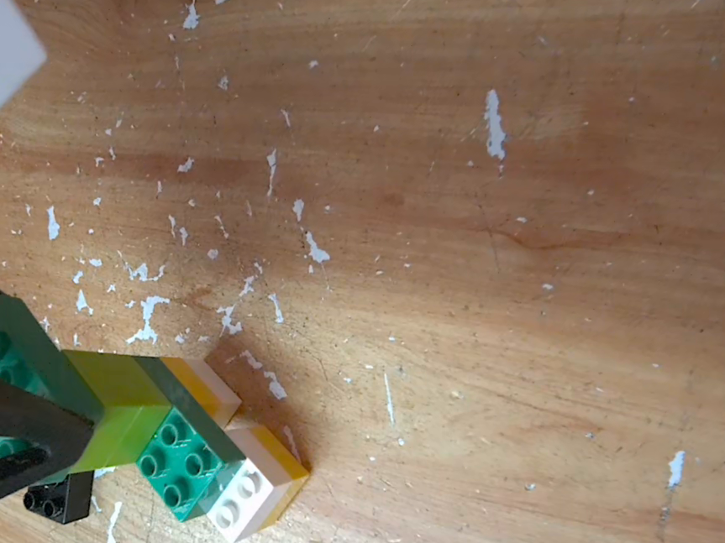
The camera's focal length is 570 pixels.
Query: How much distance separates the camera from the white brick seen at [242, 498]? Round it.
Result: Around 22 cm
Query: The spot at [29, 174] and the spot at [323, 448]: which of them is farther from the lens?
Result: The spot at [29, 174]
Query: Tell me how far into the scene the spot at [501, 506] sits, measured from the camera. Round it.
Result: Around 23 cm
Query: What is the direct line distance between the white brick seen at [242, 498] and the spot at [327, 507]? Round it.
Result: Around 5 cm
Query: Estimate the camera's range to the spot at [327, 507]. Round it.
Result: Around 25 cm
Query: At what distance from the camera does the spot at [70, 309] appear? Round it.
Result: Around 31 cm
Query: Quick one: depth of the spot at [565, 153]? Round it.
Result: Around 25 cm
Query: depth from camera for the spot at [454, 477]
Round it.
Result: Around 24 cm
